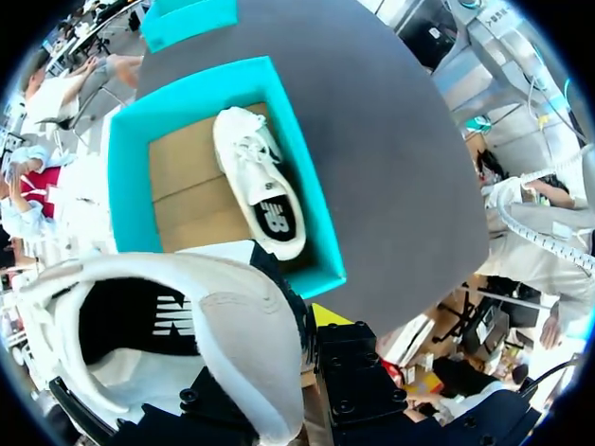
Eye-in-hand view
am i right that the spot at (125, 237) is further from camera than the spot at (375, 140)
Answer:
No.
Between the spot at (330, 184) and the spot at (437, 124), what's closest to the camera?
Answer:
the spot at (330, 184)
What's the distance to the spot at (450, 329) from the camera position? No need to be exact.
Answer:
Close to 130cm.
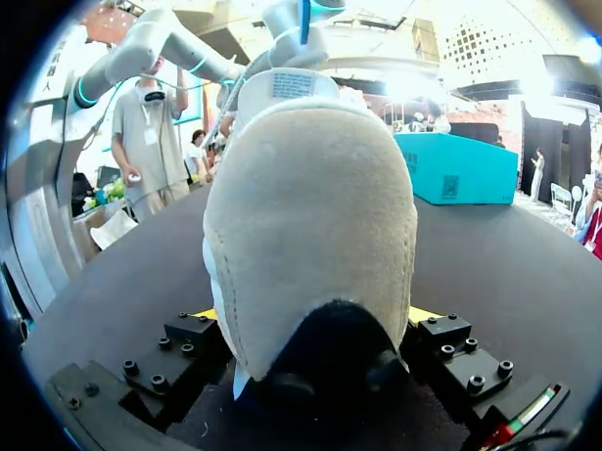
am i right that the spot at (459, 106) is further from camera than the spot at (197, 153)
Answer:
Yes.
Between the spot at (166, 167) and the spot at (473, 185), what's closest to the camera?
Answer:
the spot at (473, 185)
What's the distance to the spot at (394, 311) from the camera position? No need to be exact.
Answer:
Close to 6cm.
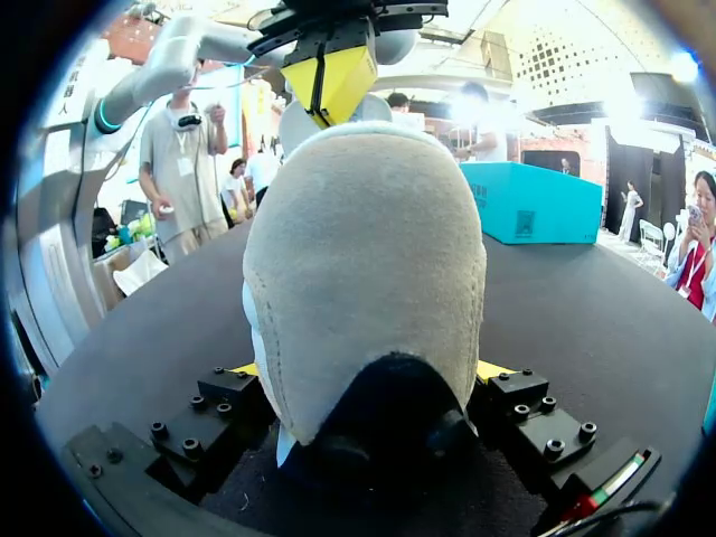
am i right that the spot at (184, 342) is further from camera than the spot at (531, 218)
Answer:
No.
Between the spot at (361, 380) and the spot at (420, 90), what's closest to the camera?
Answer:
the spot at (361, 380)
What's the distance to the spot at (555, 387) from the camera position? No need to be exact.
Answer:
Close to 10cm.
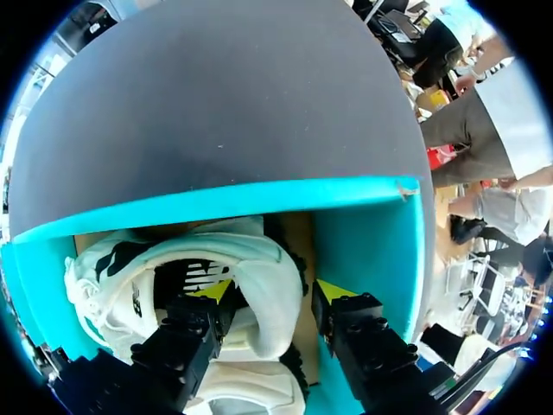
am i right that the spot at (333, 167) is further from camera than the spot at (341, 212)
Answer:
Yes.
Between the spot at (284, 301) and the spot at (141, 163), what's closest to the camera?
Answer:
the spot at (284, 301)
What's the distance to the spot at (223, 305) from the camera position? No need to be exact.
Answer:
Close to 9cm.
